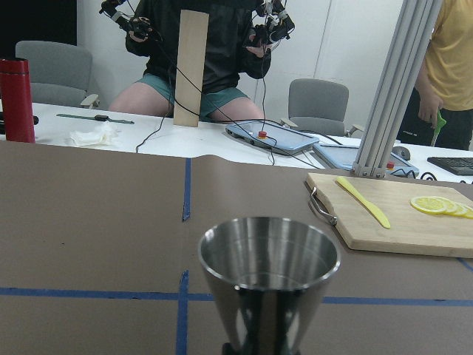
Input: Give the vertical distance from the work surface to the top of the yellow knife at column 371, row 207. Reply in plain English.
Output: Its top is 2.1 centimeters up.
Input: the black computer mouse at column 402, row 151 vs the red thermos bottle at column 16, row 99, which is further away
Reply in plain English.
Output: I'd go with the black computer mouse.
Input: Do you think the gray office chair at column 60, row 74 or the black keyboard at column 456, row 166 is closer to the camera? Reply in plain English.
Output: The black keyboard sits closer.
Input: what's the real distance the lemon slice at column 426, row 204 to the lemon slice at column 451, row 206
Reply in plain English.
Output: ~4.4 centimeters
